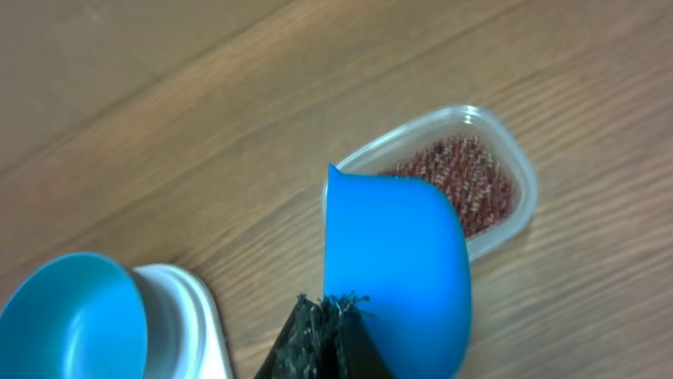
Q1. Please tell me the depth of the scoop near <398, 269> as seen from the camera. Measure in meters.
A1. 0.102 m

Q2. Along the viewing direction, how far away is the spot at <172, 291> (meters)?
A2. 0.369 m

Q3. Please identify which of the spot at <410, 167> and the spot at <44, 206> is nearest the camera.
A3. The spot at <410, 167>

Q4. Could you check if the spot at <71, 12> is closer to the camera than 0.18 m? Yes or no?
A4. No

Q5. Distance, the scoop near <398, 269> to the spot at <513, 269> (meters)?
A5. 0.272 m

